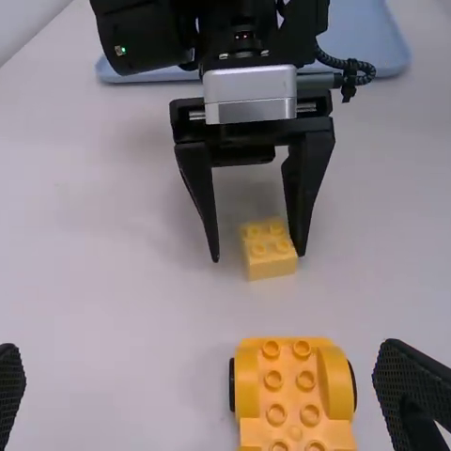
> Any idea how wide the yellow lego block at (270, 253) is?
roughly 0.032 metres
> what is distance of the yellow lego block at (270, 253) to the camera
roughly 0.240 metres
